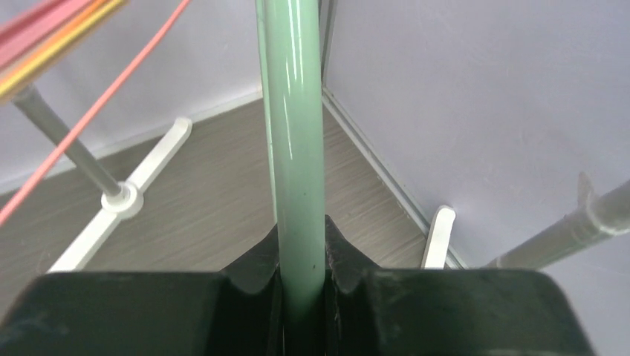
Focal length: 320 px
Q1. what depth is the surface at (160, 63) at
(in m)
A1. 0.537 meters or so.

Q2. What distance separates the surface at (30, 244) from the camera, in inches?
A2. 19.5 inches.

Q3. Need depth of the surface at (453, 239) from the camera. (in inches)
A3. 21.4 inches.

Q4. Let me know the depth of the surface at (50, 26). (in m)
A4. Close to 0.247 meters.

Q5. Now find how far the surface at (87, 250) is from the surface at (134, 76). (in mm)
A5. ~287 millimeters

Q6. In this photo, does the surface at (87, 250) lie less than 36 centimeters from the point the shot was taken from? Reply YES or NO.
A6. NO

